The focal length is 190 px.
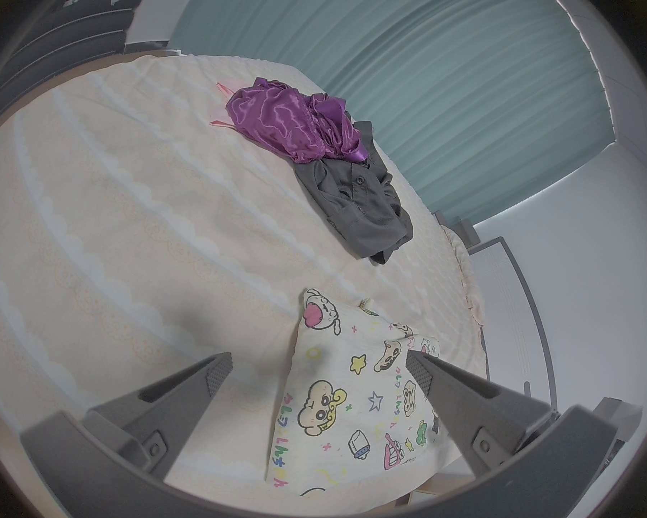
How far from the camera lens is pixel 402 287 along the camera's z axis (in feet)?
1.262

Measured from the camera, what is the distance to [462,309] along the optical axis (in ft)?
2.587

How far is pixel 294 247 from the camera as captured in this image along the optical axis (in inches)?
8.77

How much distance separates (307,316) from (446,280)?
79.6cm

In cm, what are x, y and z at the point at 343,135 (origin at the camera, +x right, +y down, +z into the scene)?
(3.3, -19.9, 26.8)

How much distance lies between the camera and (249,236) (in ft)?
0.608

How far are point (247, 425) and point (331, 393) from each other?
73mm

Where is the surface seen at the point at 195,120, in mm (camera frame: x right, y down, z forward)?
(-178, -196, 191)

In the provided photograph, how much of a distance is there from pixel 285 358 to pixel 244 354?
0.039 m

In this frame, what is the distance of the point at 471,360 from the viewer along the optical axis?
0.618 metres

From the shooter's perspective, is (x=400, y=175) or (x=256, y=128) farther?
(x=400, y=175)

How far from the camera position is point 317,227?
0.269m

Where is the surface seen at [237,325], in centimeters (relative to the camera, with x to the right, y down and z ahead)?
(-7.2, 5.5, 14.1)

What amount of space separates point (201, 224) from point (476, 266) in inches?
73.55

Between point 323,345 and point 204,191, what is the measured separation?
0.192 m

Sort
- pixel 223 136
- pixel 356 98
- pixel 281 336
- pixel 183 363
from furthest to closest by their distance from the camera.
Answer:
pixel 356 98, pixel 223 136, pixel 281 336, pixel 183 363

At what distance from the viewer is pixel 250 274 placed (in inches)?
6.67

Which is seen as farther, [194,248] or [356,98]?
[356,98]

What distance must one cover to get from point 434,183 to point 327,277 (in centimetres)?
164.8

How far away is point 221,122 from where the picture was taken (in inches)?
8.66

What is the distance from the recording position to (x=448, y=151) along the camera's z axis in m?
1.172

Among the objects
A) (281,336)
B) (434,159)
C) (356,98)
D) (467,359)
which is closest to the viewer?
(281,336)
